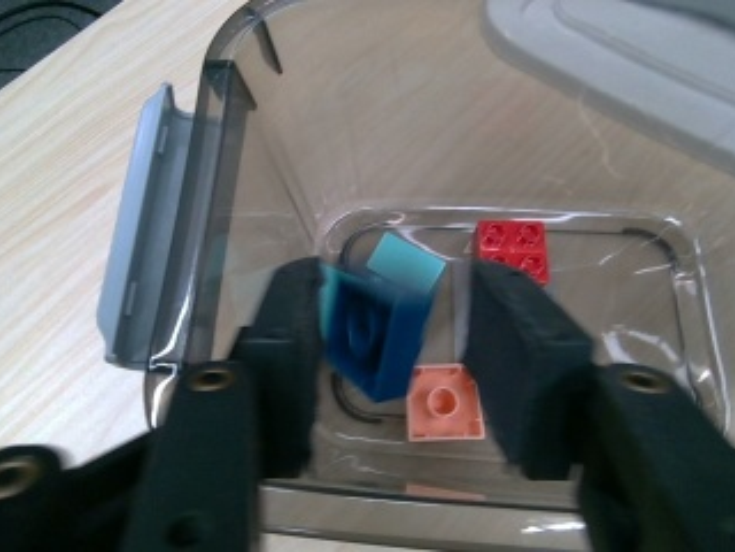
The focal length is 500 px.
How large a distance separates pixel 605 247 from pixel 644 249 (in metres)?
0.020

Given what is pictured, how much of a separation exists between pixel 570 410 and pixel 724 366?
219 millimetres

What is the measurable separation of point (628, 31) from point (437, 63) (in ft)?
0.375

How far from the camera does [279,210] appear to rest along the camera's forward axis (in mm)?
205

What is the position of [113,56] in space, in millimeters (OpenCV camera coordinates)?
(-169, -146, 325)

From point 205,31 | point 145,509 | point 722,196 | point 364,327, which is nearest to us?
point 145,509

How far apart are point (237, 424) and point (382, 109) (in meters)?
0.262

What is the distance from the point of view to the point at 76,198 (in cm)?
28.9

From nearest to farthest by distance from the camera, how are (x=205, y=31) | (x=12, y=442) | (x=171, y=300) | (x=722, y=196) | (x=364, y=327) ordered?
1. (x=171, y=300)
2. (x=364, y=327)
3. (x=12, y=442)
4. (x=722, y=196)
5. (x=205, y=31)

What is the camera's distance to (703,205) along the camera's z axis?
271 mm

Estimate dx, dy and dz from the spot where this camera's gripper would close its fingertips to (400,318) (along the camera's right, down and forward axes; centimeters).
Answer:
(0.7, 1.0, 9.0)

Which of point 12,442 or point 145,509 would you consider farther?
point 12,442

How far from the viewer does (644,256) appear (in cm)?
26.1

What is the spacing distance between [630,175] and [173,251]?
24.9 cm

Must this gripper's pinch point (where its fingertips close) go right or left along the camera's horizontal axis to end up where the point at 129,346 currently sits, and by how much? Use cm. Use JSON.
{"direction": "left", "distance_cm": 7.3}

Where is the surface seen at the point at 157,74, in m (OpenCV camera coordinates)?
(-0.136, -0.130, 0.318)

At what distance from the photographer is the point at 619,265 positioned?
260 millimetres

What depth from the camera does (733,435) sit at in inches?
9.16

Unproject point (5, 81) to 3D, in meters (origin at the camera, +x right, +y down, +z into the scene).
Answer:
(-0.827, -0.444, 1.107)

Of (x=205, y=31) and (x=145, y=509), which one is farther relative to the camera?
(x=205, y=31)

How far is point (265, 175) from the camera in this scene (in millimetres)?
187

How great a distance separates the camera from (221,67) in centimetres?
15.6

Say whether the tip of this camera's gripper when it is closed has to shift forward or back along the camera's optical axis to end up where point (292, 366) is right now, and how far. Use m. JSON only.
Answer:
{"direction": "back", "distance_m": 0.038}

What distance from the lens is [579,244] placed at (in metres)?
0.264

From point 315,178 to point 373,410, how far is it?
0.117 m

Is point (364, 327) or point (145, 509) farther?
point (364, 327)

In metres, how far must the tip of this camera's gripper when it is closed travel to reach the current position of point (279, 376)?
0.043
